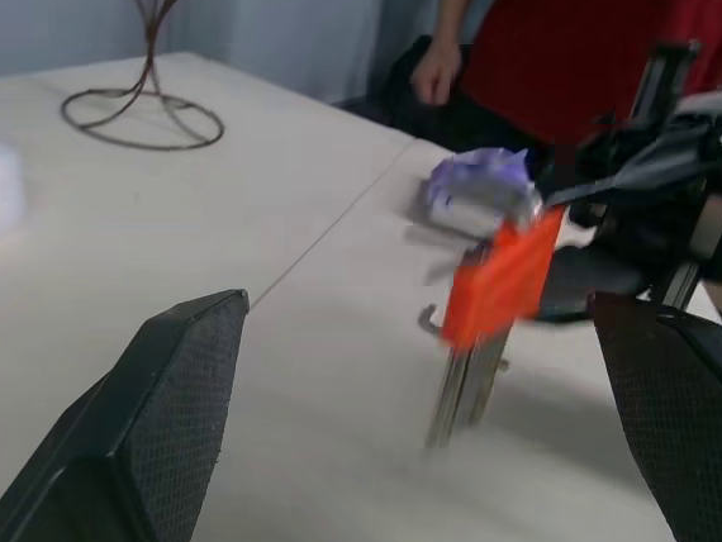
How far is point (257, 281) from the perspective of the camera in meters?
0.347

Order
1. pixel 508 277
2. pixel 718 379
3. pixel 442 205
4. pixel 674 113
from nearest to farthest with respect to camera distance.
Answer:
pixel 718 379
pixel 508 277
pixel 674 113
pixel 442 205

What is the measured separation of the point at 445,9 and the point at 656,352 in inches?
35.96

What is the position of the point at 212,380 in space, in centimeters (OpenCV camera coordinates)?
(-2.5, 1.8, 8.3)

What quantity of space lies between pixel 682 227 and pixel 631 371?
91 mm

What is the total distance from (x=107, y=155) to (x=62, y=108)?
10.4 cm

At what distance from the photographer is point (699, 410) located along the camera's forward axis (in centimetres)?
6.8

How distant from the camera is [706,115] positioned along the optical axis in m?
0.134

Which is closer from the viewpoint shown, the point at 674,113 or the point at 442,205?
the point at 674,113

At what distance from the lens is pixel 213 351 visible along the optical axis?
0.276 feet

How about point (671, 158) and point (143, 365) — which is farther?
point (671, 158)

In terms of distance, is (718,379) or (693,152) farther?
(693,152)

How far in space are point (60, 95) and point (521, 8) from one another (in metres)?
0.692

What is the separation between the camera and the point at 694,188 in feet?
0.474

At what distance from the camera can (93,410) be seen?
2.42 inches

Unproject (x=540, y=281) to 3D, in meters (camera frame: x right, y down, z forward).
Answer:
(0.043, 0.003, 0.118)

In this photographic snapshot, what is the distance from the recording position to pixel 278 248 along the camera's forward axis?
386 millimetres

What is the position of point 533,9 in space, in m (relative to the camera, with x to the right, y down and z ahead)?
(0.282, -0.428, 0.798)

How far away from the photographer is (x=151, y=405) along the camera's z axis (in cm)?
6.3

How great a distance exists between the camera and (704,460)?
66 mm

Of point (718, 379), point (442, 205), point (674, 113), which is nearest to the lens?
point (718, 379)

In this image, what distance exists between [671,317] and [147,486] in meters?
0.080
